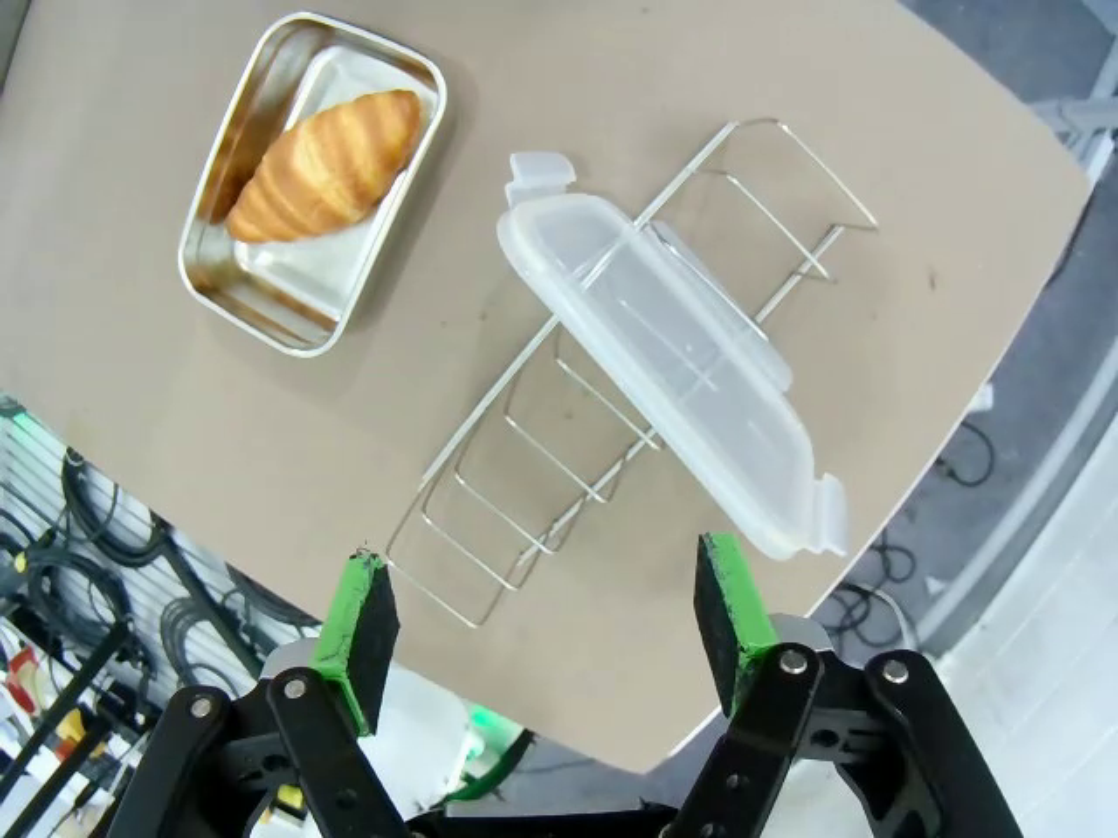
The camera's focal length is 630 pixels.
Give the depth of the container @ (289,292) relative to the camera. No need to be exact.

16 inches.

Does the width of the rack @ (542,542) exceed 6.8 inches?

No.

Roughly how far is the rack @ (542,542) from the container @ (289,292) in the actual scene? No need to be exact.

10 inches.

